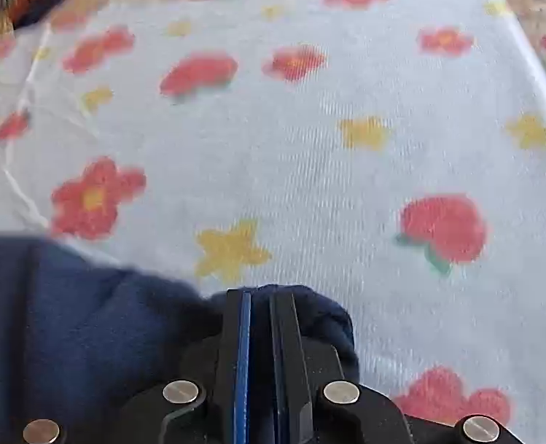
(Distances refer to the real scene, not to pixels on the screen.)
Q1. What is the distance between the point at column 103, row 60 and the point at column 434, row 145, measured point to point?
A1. Roughly 24.6 centimetres.

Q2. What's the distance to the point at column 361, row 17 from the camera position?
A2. The depth is 27.6 centimetres.

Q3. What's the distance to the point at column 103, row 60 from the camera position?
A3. 30.6 centimetres from the camera.

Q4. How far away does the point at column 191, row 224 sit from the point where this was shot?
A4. Roughly 19.1 centimetres from the viewpoint.

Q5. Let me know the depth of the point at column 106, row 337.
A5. It's roughly 13.0 centimetres from the lens.

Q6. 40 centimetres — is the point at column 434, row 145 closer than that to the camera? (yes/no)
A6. yes

